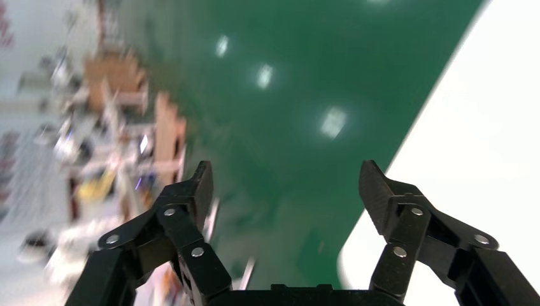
Estimate the camera's range to pixel (524, 261). From the viewpoint of this photo, pixel (524, 261) is 8.9 inches away.
Compare the depth of pixel (412, 178) and pixel (484, 17); which is closer to the camera? Between pixel (484, 17) and pixel (412, 178), the nearer to the camera turns out to be pixel (484, 17).
How far off is pixel (469, 248) from whoever took this picture? Pixel (469, 248) lies at roughly 3.8 inches from the camera.
What's the depth of pixel (202, 282) in this frame? The depth of pixel (202, 282) is 3.0 inches.
How far off is pixel (493, 255) from whoever took this picture? As far as I can tell, pixel (493, 255) is 3.5 inches from the camera.
